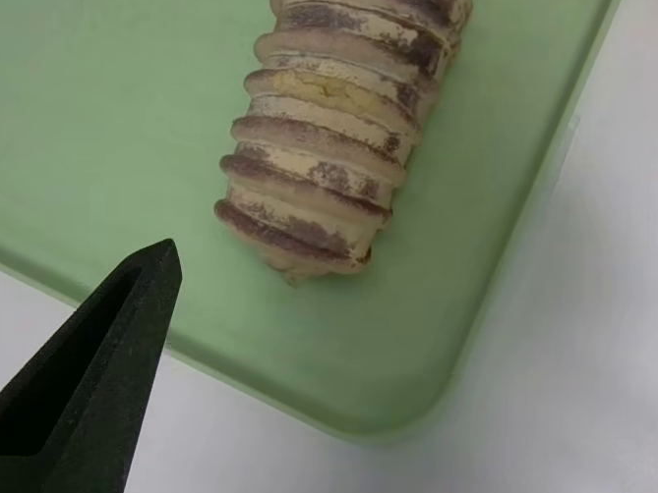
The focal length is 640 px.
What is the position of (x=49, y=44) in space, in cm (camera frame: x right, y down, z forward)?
(-12.5, -9.0, 29.9)

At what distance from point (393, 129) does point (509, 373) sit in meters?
0.10

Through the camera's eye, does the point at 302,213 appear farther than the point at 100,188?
No

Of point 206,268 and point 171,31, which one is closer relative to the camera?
point 206,268

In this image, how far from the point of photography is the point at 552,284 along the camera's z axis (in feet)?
0.74

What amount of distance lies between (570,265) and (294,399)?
0.373 ft

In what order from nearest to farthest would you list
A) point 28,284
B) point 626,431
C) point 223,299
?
1. point 626,431
2. point 223,299
3. point 28,284

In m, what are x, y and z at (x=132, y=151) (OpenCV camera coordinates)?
(-0.083, -0.040, 0.278)

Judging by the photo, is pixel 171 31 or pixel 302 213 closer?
pixel 302 213

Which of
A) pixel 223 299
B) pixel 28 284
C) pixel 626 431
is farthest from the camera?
pixel 28 284

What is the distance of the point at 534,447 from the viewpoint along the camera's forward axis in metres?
0.22

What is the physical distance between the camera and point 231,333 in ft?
0.83

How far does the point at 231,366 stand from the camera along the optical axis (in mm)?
250

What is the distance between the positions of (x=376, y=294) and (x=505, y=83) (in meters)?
0.09

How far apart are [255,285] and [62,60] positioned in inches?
5.47

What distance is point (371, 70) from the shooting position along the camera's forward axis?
215 millimetres

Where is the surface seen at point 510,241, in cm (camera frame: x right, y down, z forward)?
(6.6, -0.2, 22.9)

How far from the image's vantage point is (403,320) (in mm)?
236

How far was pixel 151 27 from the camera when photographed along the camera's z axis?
0.29 m

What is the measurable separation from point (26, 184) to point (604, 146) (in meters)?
0.24

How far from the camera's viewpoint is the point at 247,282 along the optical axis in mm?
255

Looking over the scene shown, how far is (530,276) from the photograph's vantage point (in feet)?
0.75

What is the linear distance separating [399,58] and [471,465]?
0.14 meters
